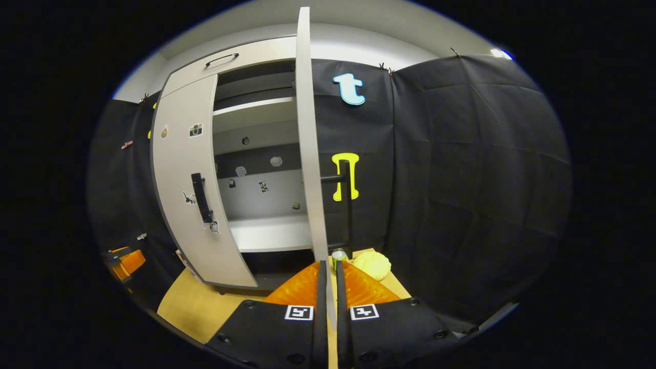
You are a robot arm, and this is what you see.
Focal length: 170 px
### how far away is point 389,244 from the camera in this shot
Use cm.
118.8 cm

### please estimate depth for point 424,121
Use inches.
32.6 in

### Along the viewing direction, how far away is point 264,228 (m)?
0.585 m

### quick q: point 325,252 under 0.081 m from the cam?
No

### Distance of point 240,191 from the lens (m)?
0.681 m

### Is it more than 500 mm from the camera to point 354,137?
Yes

